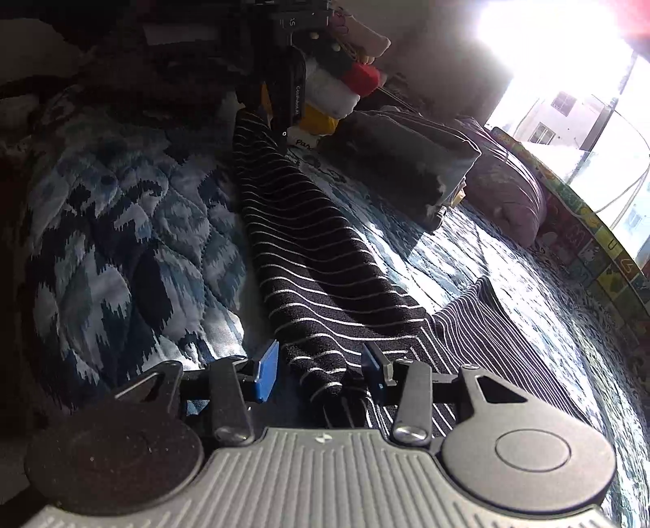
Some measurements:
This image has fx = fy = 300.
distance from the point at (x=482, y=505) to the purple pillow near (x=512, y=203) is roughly 124 cm
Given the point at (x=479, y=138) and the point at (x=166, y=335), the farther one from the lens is the point at (x=479, y=138).
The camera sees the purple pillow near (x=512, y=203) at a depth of 99 cm.
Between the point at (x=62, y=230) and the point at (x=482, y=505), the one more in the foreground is the point at (x=482, y=505).
